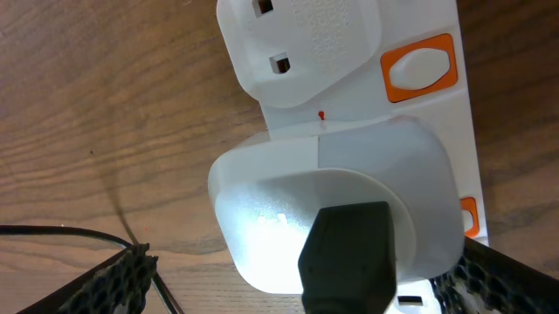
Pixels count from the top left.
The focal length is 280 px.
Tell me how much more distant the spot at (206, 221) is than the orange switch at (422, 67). 8.2 centimetres.
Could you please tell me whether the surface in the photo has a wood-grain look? Yes, the surface has a brown wood-grain look.
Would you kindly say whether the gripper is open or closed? It is open.
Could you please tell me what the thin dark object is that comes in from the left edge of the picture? It is a black cable.
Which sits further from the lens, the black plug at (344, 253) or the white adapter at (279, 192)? The white adapter.
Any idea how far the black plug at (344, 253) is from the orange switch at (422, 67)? 6.3 centimetres.
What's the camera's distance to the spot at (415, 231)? 6.4 centimetres.
